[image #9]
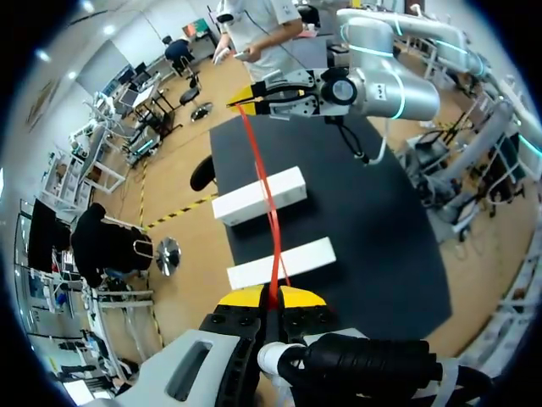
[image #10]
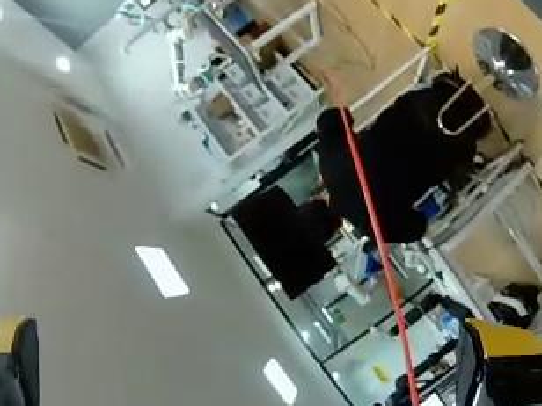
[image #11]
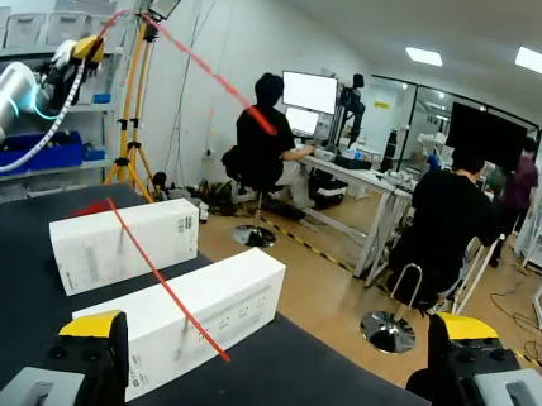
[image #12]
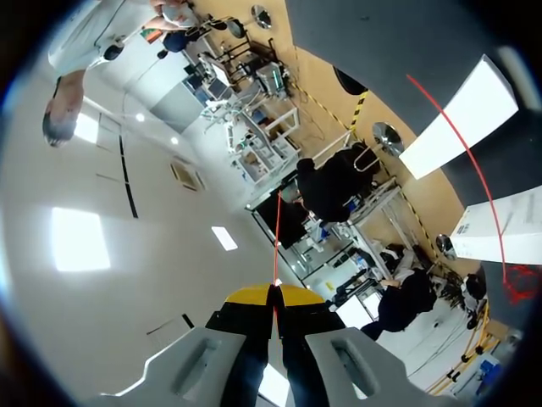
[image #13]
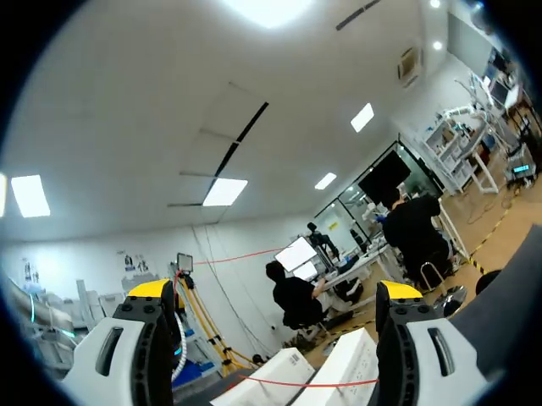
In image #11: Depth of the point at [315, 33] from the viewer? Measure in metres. 3.63 meters.
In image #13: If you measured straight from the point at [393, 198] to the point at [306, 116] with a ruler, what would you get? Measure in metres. 1.69 meters.
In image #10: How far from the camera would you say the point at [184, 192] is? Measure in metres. 5.10 meters.
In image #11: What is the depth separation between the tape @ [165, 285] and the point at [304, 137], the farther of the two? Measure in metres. 2.21 meters.
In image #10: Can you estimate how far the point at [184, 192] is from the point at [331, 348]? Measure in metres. 3.49 meters.
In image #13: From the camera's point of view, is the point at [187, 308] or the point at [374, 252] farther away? The point at [187, 308].
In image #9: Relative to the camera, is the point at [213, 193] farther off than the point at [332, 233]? Yes.
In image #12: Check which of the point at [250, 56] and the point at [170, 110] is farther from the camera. The point at [170, 110].
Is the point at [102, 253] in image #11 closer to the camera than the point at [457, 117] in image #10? Yes.
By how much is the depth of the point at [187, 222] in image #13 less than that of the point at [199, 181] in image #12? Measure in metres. 1.61 meters.
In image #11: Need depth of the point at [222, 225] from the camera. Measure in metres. 2.34 meters.
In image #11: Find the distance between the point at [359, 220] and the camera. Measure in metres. 3.11 meters.
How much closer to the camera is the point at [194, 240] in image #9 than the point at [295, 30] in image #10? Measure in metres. 2.01 meters.
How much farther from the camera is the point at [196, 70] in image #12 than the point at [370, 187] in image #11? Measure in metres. 1.84 meters.
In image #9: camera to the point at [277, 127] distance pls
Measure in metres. 0.70 meters.
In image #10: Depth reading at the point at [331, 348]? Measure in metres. 5.81 meters.
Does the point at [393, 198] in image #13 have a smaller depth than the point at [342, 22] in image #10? Yes.
